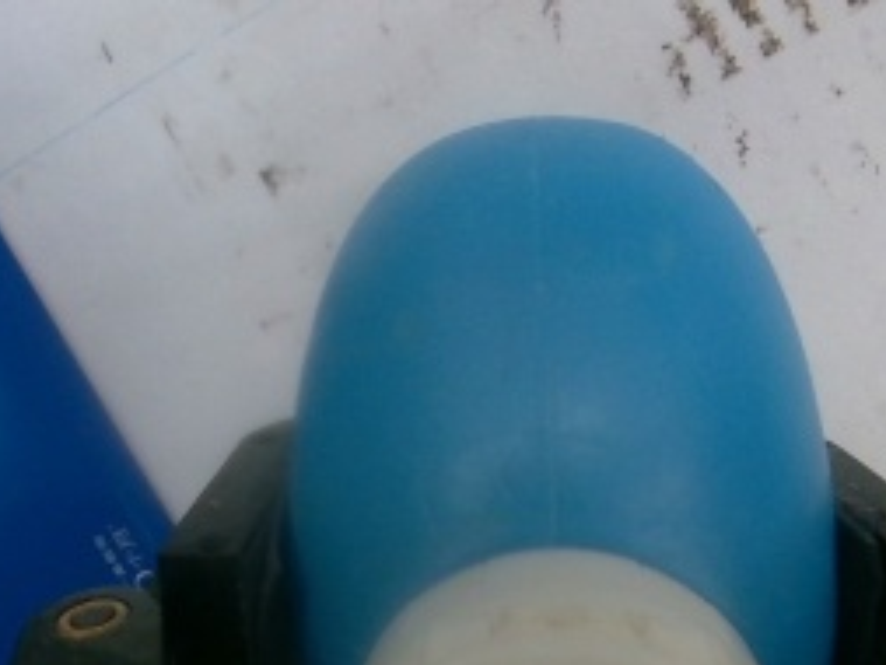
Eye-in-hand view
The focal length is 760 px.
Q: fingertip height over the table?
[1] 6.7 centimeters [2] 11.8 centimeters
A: 2
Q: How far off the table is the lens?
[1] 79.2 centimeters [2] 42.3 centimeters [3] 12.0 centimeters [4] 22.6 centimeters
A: 4
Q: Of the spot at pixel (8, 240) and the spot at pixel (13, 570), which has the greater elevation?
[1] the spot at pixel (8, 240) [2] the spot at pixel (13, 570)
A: 2
